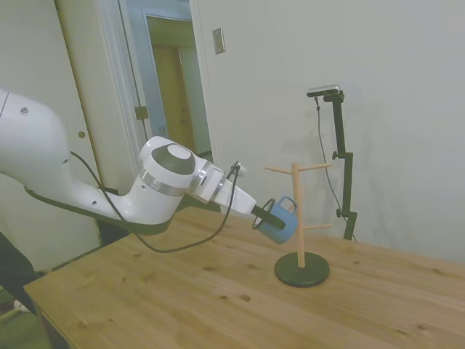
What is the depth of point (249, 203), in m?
0.550
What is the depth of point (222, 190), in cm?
55.4
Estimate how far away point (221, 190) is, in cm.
55.6
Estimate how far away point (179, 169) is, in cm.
51.2
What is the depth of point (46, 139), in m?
0.385
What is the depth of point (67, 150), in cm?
42.1
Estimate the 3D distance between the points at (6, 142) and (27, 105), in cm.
5.8
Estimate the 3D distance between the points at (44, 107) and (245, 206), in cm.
35.9
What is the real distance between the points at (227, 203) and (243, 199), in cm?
3.1
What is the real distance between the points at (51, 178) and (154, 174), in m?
0.155
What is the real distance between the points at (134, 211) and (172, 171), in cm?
10.8
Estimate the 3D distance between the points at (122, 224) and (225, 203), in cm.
19.3
